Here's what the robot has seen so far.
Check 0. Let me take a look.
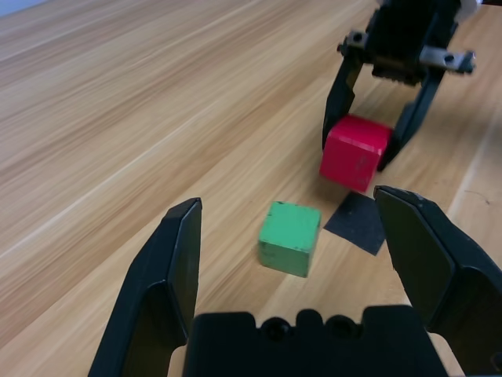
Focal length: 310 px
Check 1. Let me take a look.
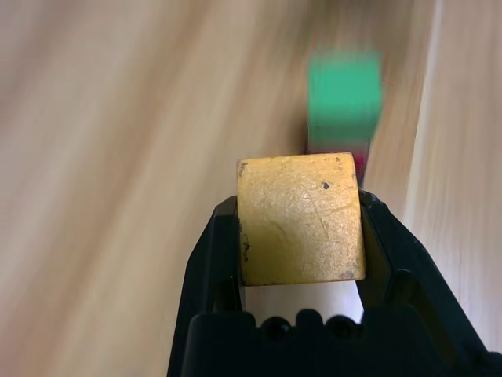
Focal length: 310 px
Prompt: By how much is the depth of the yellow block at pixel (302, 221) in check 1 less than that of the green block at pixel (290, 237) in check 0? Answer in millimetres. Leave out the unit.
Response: 130

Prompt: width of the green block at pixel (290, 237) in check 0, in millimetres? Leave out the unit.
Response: 42

